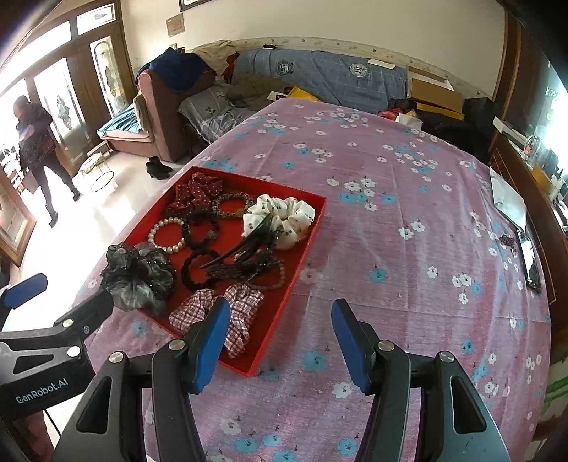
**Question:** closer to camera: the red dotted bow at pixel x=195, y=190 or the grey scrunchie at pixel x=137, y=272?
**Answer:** The grey scrunchie is closest.

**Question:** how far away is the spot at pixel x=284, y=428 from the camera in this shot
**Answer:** Approximately 16.0 cm.

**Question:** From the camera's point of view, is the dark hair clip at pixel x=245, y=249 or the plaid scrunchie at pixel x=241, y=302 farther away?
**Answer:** The dark hair clip sits farther back.

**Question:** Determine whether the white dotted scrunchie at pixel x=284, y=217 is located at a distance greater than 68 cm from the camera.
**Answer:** Nope.

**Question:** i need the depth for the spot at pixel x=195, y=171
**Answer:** Its depth is about 33.6 cm.

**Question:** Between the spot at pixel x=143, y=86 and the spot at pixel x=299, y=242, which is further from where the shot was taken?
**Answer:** The spot at pixel x=143, y=86, by depth.

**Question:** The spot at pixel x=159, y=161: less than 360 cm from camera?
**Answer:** Yep.

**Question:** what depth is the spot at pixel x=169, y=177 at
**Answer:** The spot at pixel x=169, y=177 sits about 163.1 cm away.

